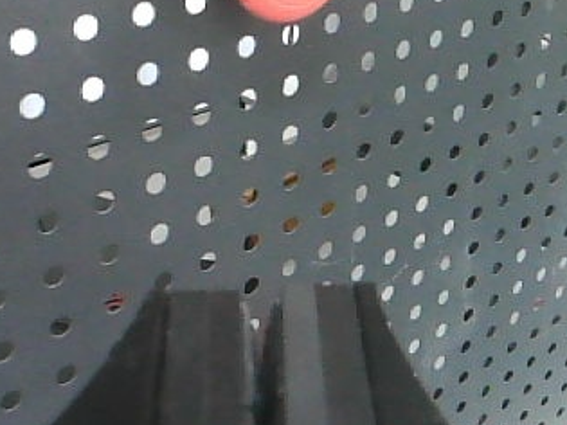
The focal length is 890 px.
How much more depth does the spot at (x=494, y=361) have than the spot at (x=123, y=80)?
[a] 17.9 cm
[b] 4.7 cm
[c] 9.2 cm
a
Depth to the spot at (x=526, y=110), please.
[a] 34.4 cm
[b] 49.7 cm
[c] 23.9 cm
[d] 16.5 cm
a
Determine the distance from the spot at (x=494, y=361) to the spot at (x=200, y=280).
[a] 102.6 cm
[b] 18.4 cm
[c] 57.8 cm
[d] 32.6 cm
b
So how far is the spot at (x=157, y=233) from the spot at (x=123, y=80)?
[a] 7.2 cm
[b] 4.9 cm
b
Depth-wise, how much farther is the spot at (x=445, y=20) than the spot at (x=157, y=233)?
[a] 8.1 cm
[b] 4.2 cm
b
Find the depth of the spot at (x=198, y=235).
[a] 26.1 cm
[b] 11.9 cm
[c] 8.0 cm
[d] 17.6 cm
a
